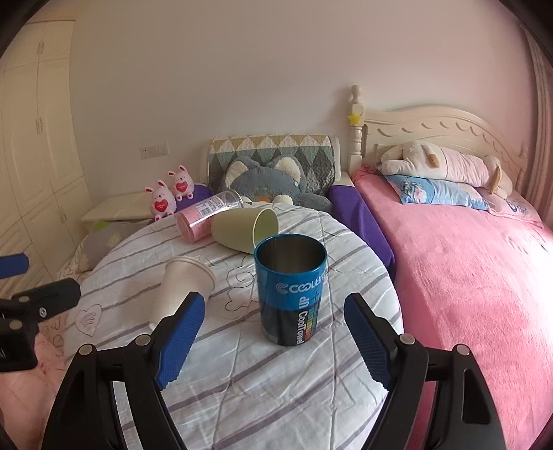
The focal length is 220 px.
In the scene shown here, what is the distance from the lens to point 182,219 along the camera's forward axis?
15.24 inches

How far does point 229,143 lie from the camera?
1.151m

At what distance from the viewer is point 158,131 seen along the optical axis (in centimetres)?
126.6

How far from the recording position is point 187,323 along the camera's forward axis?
0.294 ft

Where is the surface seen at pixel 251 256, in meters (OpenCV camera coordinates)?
(-0.042, 0.053, 0.368)

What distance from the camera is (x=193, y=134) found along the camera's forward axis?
1.267m

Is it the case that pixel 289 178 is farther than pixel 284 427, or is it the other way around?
pixel 289 178

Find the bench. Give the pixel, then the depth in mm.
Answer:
[242, 380], 183 mm

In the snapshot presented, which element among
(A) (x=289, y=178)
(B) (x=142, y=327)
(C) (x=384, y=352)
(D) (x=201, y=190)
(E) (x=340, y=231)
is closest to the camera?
(C) (x=384, y=352)

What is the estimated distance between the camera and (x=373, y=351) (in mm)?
74

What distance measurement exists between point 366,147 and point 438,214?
592 mm

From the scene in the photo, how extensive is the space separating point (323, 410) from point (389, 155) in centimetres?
120.8

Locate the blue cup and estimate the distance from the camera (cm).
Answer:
(291, 291), 17.6 cm

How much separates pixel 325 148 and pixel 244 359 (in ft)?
3.542

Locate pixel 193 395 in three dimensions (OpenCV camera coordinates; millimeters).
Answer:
(-86, 174, 163)

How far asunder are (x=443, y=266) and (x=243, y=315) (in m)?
0.602

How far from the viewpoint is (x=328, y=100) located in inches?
42.82

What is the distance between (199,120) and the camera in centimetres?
122.0

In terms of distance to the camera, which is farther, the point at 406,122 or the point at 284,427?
the point at 406,122
